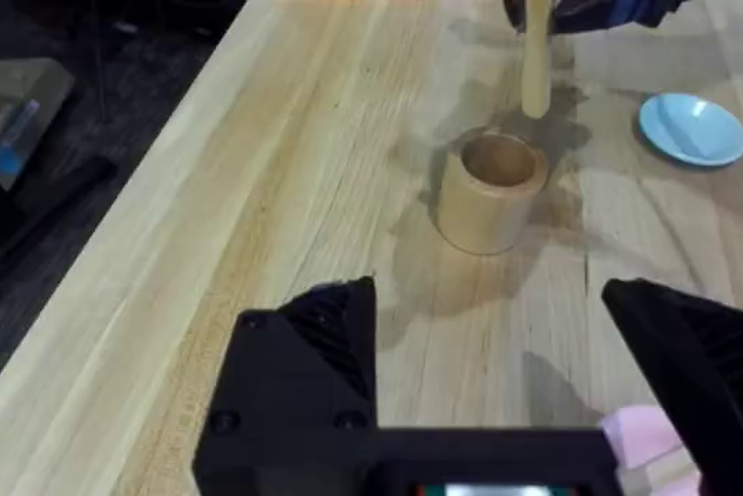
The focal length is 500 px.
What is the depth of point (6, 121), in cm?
140.5
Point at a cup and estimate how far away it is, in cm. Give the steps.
Location: (490, 189)
Edge pixels: (457, 247), (512, 137)
Size in the image = √((512 - 457)² + (247 - 137)²) = 123 px
Physical size ≈ 7.5 cm
Depth = focal length · physical size / size in the image = 500 · 7.5 / 123 = 30.5 cm
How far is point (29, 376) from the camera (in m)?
0.268
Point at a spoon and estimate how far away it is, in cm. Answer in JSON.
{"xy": [534, 62], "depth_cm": 22.9}
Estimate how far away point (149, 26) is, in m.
1.899
